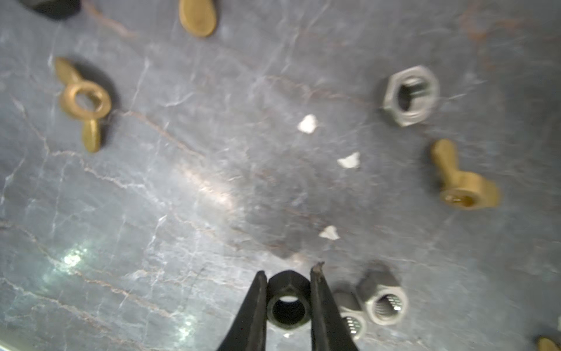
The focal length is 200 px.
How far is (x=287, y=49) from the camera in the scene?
97 mm

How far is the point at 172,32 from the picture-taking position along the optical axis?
0.09 metres

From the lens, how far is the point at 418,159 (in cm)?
11.0

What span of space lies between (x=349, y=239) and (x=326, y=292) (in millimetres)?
45

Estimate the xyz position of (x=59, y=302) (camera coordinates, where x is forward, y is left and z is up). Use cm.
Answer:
(11.6, 13.4, -7.3)

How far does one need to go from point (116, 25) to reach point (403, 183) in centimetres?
16.2

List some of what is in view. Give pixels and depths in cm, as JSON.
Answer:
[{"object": "flatter silver nut", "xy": [410, 95], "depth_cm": 10.2}, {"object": "black hex nut", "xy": [288, 303], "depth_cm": 9.4}]

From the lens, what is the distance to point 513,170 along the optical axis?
0.374 feet

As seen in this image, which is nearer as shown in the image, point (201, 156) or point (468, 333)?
point (201, 156)

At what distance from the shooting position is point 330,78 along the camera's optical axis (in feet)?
0.33

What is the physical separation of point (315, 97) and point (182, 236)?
0.10 meters

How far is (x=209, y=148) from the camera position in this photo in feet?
0.34

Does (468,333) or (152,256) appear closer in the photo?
(152,256)

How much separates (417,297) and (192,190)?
152mm

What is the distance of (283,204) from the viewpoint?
0.11 meters

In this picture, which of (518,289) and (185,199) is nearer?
(185,199)

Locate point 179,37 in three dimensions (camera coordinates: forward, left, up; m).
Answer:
(0.094, 0.051, 0.058)

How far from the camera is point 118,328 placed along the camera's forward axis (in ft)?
0.40
